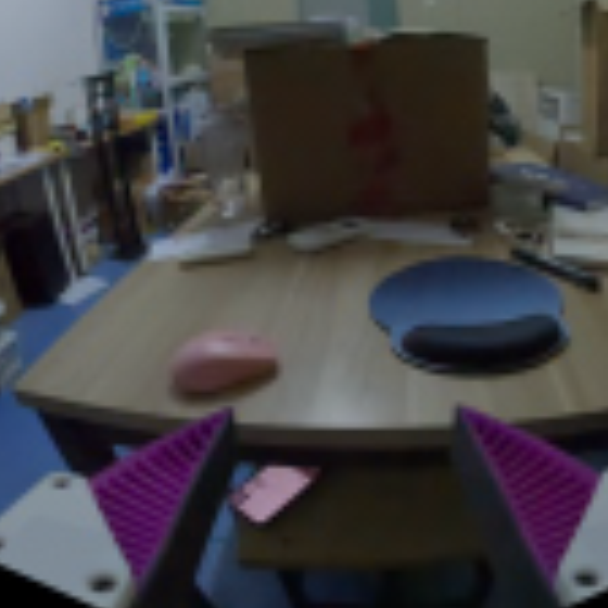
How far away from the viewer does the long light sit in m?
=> I can't tell, because I don't see any long light.
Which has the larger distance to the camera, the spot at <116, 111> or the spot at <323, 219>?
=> The spot at <116, 111>.
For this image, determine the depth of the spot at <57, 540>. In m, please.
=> 0.078 m.
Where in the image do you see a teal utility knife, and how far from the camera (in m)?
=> I can't answer that: there isn't a teal utility knife in the photo.
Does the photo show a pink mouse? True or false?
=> True.
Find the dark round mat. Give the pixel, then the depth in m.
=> <469, 312>, 0.504 m
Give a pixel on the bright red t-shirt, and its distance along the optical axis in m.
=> The camera can't see the bright red t-shirt from here.
